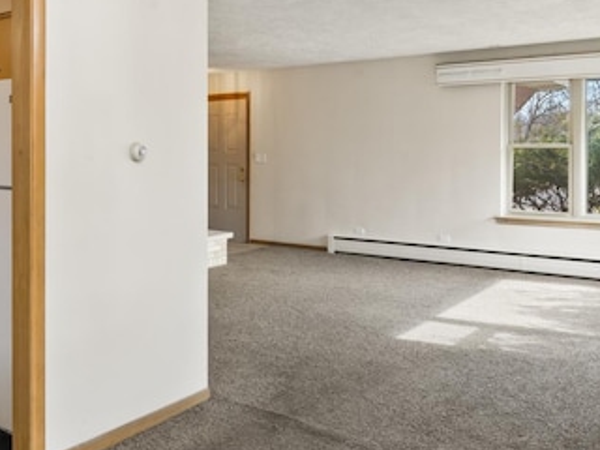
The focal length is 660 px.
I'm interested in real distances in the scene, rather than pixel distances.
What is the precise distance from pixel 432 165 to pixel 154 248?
17.2 feet

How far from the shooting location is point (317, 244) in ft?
28.5

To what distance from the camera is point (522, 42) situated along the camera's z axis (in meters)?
6.73

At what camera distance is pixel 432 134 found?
7.73m

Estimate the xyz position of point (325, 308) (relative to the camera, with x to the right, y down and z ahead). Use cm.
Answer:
(20, 69, 551)

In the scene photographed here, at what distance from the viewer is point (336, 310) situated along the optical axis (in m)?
5.45

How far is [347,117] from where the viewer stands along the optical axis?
8277 mm

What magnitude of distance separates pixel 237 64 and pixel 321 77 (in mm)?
1089

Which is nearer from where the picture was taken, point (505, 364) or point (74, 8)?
point (74, 8)

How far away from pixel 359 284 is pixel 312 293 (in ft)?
2.13

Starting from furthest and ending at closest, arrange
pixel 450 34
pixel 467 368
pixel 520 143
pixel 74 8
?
pixel 520 143 > pixel 450 34 > pixel 467 368 > pixel 74 8

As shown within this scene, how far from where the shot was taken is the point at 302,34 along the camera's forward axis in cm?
620

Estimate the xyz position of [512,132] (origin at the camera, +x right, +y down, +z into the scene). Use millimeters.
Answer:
(2307, -1019, 7431)

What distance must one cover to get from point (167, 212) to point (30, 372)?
0.97 m

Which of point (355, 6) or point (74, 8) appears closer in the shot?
point (74, 8)

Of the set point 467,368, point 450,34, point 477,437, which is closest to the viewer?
point 477,437

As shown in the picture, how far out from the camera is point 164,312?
3.14 metres

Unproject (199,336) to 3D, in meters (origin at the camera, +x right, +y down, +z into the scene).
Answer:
(-0.52, 0.57, 3.37)

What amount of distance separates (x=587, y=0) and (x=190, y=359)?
386cm

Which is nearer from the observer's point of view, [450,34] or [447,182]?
[450,34]

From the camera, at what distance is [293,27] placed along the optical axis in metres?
5.82

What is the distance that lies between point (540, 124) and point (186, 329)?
17.4ft

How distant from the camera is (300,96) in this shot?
8619 mm
